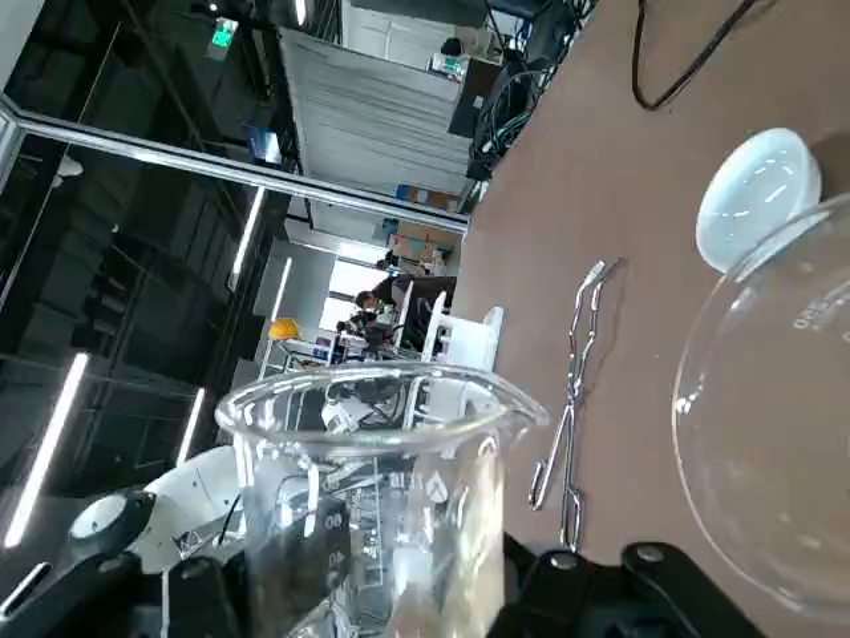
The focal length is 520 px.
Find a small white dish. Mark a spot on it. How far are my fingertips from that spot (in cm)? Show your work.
Where the fingertips would meet: at (398, 501), depth: about 15.6 cm
Small white dish: at (765, 182), depth: about 23.9 cm
Forward = object depth - fingertip depth = 23.9 - 15.6 = 8.3 cm
Right of the fingertips: about 16.7 cm
Down from the fingertips: about -12.0 cm
Total distance = sqrt(forward^2 + right^2 + down^2) = sqrt(8.3^2 + 16.7^2 + (-12.0)^2) = 22.2 cm
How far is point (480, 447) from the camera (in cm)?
10.2
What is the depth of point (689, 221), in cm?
32.7
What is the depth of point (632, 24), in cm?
50.4
